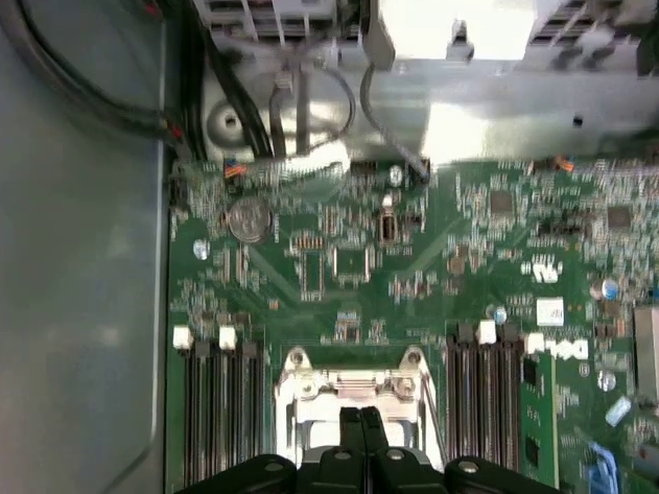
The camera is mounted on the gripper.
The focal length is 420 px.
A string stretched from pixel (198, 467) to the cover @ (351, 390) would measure 81mm.
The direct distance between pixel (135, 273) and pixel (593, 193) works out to 217mm.
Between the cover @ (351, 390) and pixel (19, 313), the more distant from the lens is the cover @ (351, 390).
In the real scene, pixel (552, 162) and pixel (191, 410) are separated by 203mm, point to point.
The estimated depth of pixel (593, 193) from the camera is 203mm.
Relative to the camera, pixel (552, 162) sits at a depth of 188mm.
